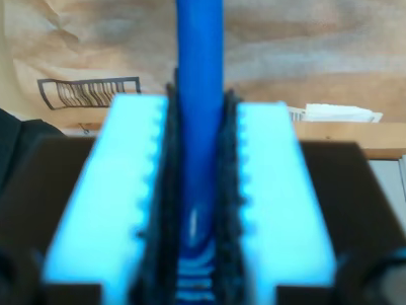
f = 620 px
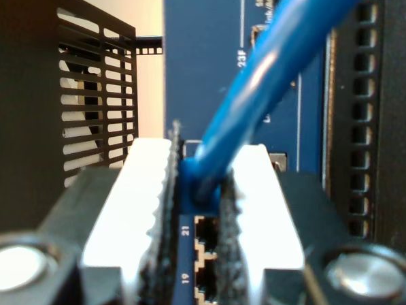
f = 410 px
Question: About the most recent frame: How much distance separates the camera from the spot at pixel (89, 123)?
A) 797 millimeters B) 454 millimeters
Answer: B)

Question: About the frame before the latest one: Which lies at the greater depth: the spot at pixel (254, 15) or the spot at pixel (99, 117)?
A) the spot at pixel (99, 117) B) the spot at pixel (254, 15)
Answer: A)

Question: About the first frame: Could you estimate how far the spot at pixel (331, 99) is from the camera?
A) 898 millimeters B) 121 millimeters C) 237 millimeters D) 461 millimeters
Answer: D)

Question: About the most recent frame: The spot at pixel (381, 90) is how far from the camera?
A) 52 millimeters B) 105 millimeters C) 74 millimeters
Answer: B)

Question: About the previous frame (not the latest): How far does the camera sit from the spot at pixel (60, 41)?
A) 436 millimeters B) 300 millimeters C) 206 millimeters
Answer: A)

